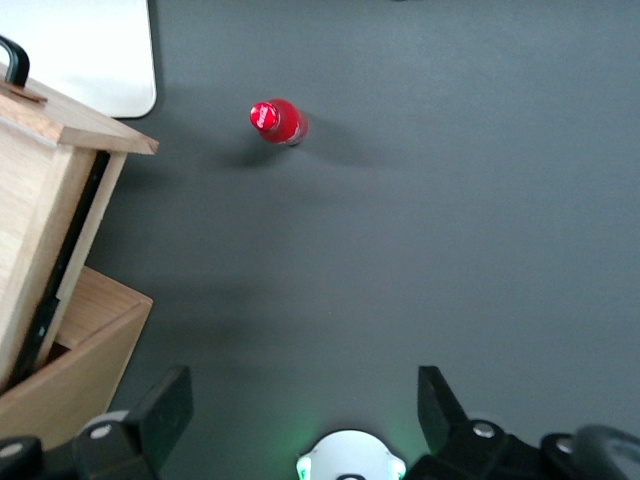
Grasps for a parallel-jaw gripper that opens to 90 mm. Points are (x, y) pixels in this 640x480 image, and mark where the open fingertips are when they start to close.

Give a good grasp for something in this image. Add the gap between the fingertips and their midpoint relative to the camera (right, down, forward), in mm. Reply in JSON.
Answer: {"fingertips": [[260, 145], [288, 100]], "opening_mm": 56, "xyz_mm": [-53, -124, 408]}

